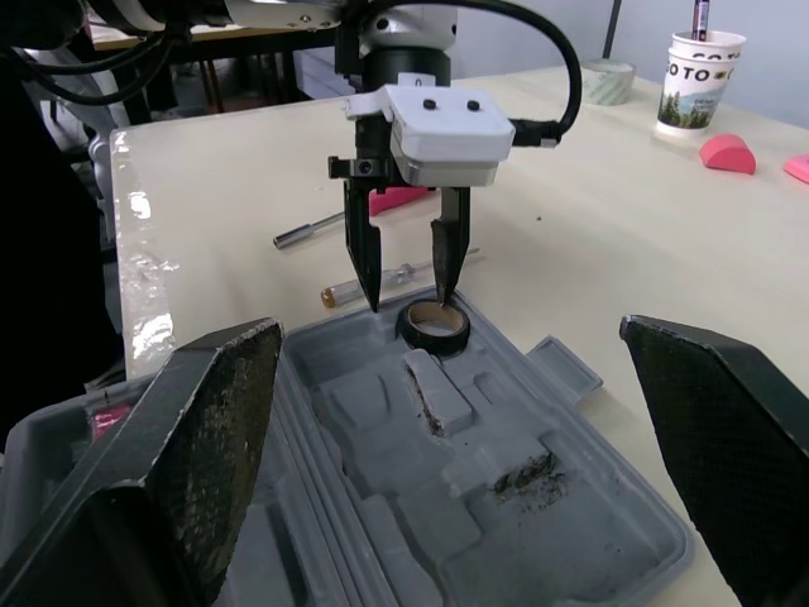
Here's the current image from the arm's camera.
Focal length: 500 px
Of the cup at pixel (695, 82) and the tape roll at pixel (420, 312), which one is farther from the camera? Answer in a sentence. Of the two, the tape roll at pixel (420, 312) and the cup at pixel (695, 82), the farther is the cup.
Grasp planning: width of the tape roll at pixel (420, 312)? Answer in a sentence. The width of the tape roll at pixel (420, 312) is 0.040 metres.
